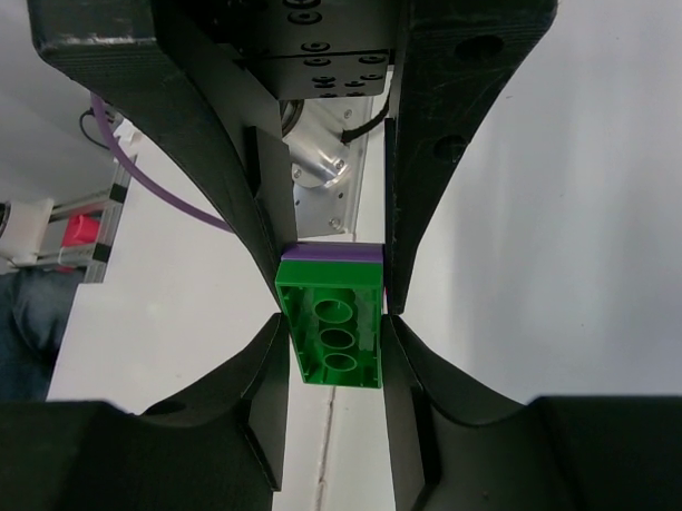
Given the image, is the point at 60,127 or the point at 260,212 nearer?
the point at 260,212

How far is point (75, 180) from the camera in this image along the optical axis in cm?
158.2

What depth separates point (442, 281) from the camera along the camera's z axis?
1.173ft

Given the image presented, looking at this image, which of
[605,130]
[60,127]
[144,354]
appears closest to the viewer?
[605,130]

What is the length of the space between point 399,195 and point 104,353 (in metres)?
0.678

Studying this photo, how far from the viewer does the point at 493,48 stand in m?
0.073

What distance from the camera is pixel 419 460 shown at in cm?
7.9

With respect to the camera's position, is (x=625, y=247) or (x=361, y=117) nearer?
(x=625, y=247)

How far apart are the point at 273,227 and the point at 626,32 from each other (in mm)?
341

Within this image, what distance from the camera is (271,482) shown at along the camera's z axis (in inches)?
3.83

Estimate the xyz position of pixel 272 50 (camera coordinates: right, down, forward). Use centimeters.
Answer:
(-1.7, -5.0, 10.7)

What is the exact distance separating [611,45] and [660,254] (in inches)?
6.64

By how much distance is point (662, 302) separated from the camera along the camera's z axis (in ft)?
0.864

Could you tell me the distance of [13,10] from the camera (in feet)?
3.023

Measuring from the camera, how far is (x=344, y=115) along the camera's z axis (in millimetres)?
462

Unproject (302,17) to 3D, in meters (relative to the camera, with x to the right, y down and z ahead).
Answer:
(-0.008, -0.049, 0.090)

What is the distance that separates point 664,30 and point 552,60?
74 millimetres

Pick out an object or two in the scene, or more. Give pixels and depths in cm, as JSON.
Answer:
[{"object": "green brick", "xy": [337, 336], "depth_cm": 15.7}]
